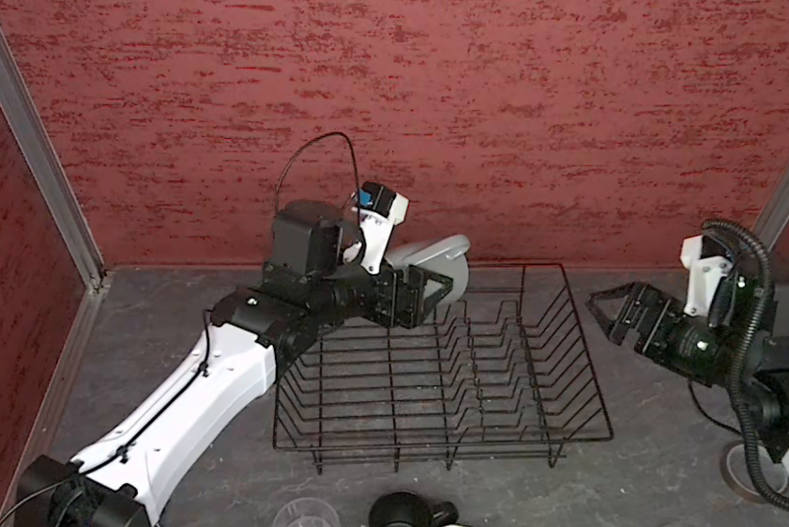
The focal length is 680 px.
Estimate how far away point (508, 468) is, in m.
0.993
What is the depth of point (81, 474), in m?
0.475
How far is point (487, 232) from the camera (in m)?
1.213
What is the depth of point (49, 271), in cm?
113.2
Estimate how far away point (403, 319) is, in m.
0.730
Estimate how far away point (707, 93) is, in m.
1.001
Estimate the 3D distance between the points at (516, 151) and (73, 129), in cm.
68.9
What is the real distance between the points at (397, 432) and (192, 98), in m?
0.581
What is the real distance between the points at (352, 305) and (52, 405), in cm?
66.2
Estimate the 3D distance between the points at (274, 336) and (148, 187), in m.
0.671
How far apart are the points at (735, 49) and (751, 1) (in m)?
0.067
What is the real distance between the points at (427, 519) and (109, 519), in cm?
46.6
